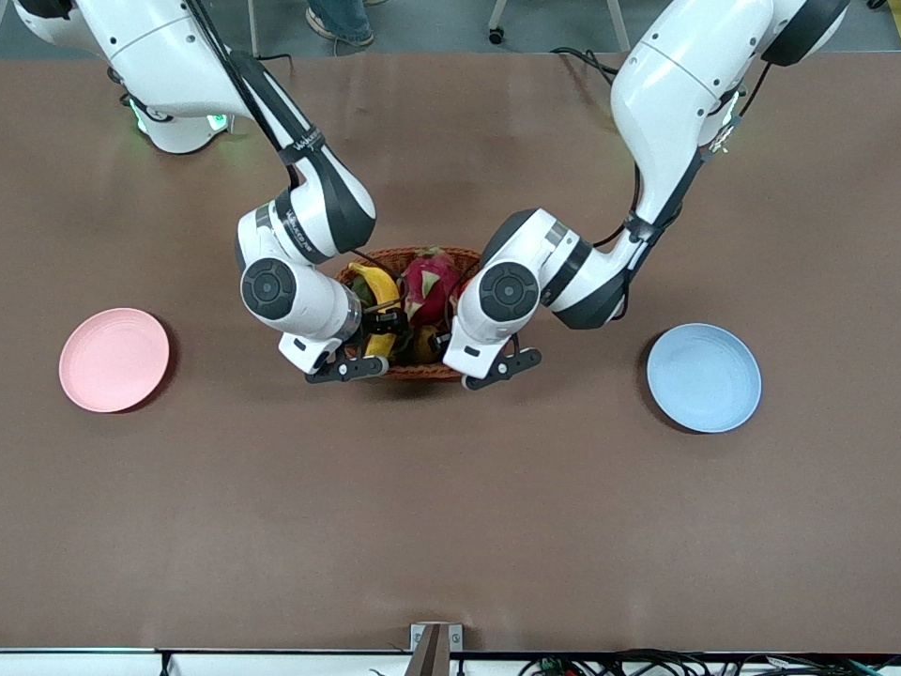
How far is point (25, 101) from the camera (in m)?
1.351
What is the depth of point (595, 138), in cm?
129.7
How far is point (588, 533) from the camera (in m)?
1.014
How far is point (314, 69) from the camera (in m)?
1.370
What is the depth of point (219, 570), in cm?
100.6
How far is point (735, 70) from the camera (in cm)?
64.3
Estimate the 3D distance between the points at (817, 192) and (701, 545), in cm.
75.6
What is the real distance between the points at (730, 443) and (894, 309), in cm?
42.8
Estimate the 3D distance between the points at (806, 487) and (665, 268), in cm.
45.2
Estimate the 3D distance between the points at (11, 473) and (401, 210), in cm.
84.3
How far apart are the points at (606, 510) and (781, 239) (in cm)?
64.6
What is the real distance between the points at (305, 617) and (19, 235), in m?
0.936
